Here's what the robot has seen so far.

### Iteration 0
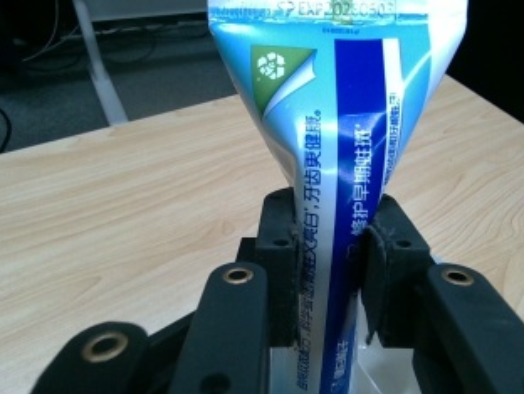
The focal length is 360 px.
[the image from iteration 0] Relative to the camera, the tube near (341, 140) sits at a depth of 0.073 meters.

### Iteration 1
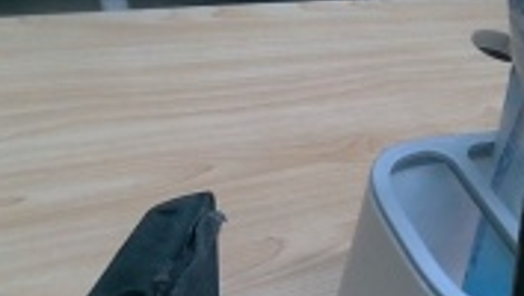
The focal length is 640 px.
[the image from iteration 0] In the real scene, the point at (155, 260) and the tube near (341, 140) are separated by 0.249 meters, point to point.
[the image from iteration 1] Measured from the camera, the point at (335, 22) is 0.505 meters away.
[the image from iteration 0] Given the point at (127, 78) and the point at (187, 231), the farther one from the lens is the point at (127, 78).
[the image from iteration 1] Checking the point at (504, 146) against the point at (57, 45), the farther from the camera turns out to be the point at (57, 45).
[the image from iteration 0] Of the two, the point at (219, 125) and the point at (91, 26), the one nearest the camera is the point at (219, 125).
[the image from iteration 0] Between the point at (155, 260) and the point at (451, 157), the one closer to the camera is the point at (155, 260).
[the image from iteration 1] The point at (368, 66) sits 0.462 meters from the camera.
